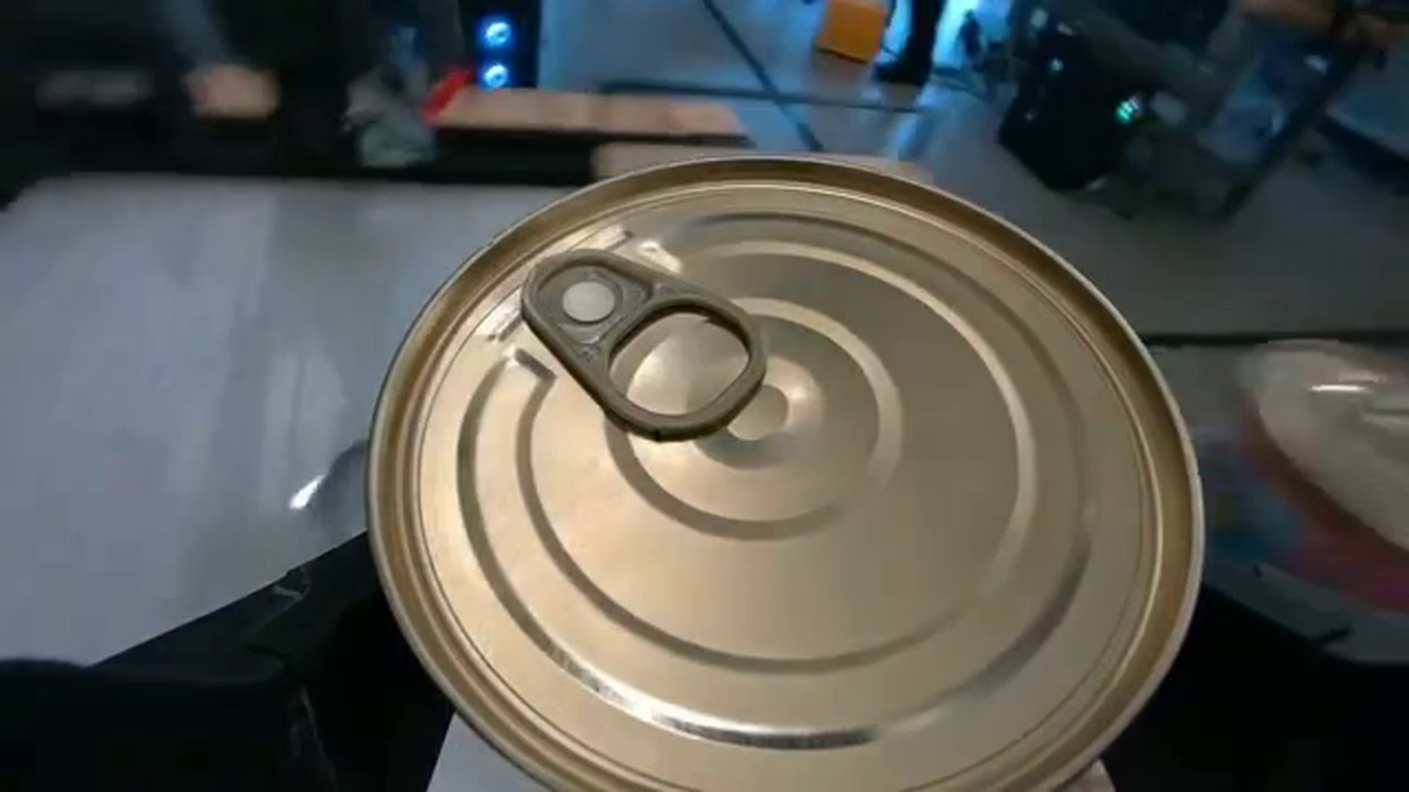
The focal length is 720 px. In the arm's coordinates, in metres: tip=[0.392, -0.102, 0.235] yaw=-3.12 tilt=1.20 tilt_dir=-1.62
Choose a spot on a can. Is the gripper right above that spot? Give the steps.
Can: pixel (789, 535)
Spot straight below the gripper: (774, 519)
Gap right in the image ~ -0.005 m, after correcting for the viewing angle (in raw pixels, the point is right of the landing spot)
Gap up in the image ~ -0.019 m
Image right, in the arm's axes = (cos(yaw), sin(yaw)) = (cos(-3.12), sin(-3.12)) = (-1.000, -0.022)
Image up, in the arm's axes = (-sin(yaw), cos(yaw)) = (0.022, -1.000)
Move = gap right * image right + gap up * image up = -0.005 * (-1.000, -0.022) + (-0.019) * (0.022, -1.000) = (0.005, 0.019) m
Goal = tip + move = (0.392, -0.102) + (0.005, 0.019) = (0.397, -0.083) m
Length of the move = sqrt(0.005**2 + 0.019**2) = 0.01965 m
Lined up (within 0.02 m)? 0.01965 < 0.02, so yes
